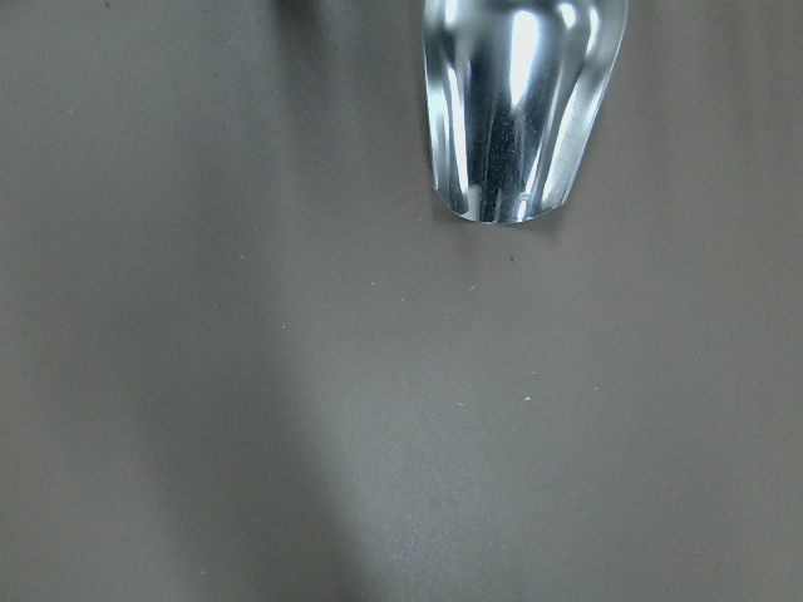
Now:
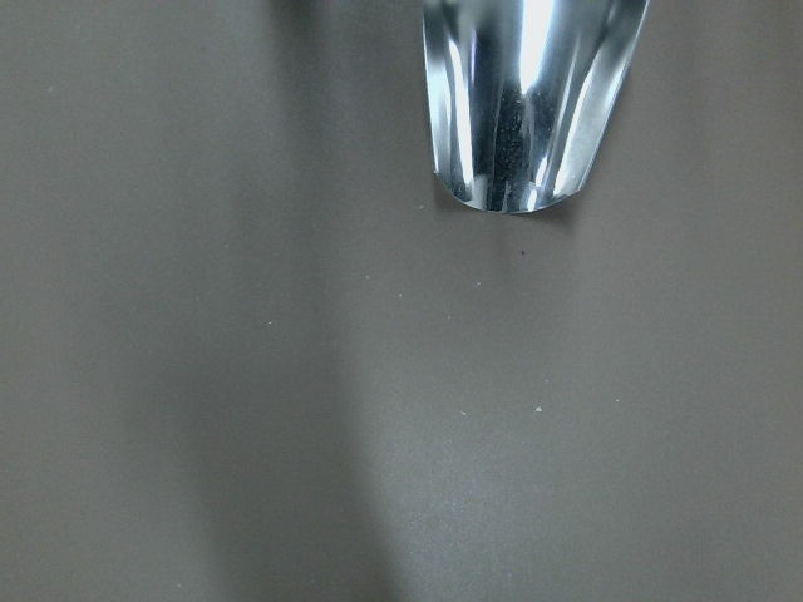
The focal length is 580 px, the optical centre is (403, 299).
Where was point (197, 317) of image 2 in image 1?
[215, 322]
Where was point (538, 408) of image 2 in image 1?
[528, 397]
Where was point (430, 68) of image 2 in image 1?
[430, 91]
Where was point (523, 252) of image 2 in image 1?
[512, 258]
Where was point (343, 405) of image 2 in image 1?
[351, 400]
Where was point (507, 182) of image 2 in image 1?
[497, 196]
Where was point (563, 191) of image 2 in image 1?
[549, 204]
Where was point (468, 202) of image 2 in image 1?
[464, 214]
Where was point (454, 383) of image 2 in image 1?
[452, 377]
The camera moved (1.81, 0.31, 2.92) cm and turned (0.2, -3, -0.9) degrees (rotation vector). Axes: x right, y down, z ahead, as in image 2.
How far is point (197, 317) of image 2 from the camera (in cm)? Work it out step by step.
Match in image 1: (215, 322)
Lens distortion: small
Corrected for the turn = (215, 322) rotated by (-0.2, 3, 0.9) degrees = (248, 321)
Parallax in x = 248 - 197 = 51 px
Pixels from centre = 248 - 403 = -155 px
Depth = (focal length · move right - pixels from centre · move ahead) / parallax = (580 · 1.81 - (-155) · 2.92) / 51 = (1049.8 - (-452.6)) / 51 = 1502.4 / 51 = 29.5 cm
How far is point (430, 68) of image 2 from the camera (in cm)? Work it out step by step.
Match in image 1: (430, 91)
Lens distortion: small
Corrected for the turn = (430, 91) rotated by (-0.2, 3, 0.9) degrees = (464, 93)
Parallax in x = 464 - 430 = 34 px
Pixels from centre = 464 - 403 = 61 px
Depth = (focal length · move right - pixels from centre · move ahead) / parallax = (580 · 1.81 - 61 · 2.92) / 34 = (1049.8 - 178.12) / 34 = 871.68 / 34 = 25.6 cm
